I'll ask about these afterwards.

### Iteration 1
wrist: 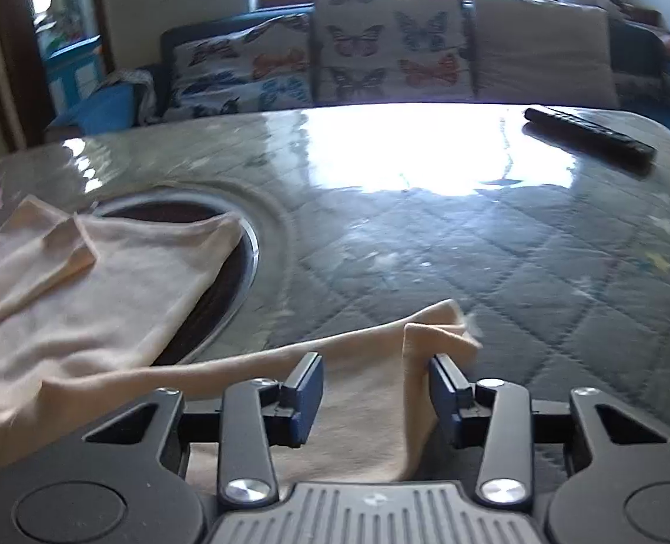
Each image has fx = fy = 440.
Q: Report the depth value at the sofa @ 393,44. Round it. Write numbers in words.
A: One hundred fifty-two centimetres.
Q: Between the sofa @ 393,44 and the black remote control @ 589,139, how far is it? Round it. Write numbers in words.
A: One hundred thirty-four centimetres.
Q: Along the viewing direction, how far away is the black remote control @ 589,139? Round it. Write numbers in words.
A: Forty-one centimetres.
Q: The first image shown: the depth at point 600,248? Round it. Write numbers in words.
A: Twenty-seven centimetres.
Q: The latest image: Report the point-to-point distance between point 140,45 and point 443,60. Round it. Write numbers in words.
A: One hundred forty-seven centimetres.

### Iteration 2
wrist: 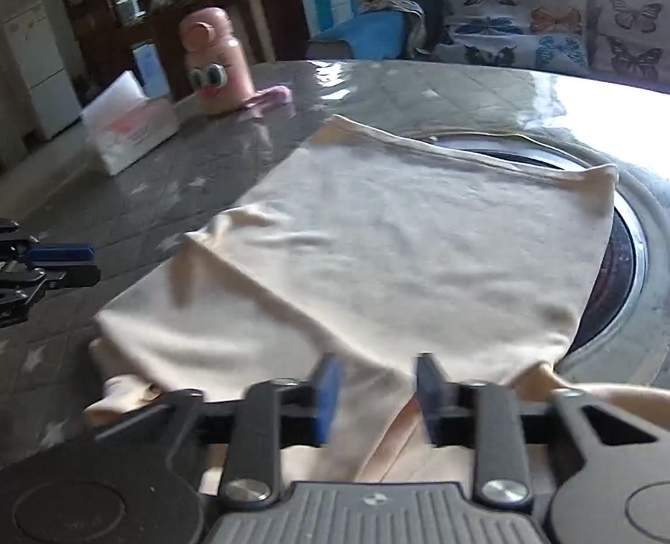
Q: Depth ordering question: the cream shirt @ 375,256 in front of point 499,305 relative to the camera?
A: No.
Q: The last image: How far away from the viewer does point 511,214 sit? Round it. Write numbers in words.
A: Twenty-nine centimetres.
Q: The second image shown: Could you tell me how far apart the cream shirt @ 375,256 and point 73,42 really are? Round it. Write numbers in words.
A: Five hundred seven centimetres.
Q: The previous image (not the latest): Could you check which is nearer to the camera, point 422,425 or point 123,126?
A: Point 422,425.
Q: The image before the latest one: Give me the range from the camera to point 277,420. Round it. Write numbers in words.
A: Nine centimetres.
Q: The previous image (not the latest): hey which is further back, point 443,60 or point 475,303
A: Point 443,60.
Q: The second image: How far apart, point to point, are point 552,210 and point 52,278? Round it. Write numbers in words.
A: Thirty-five centimetres.
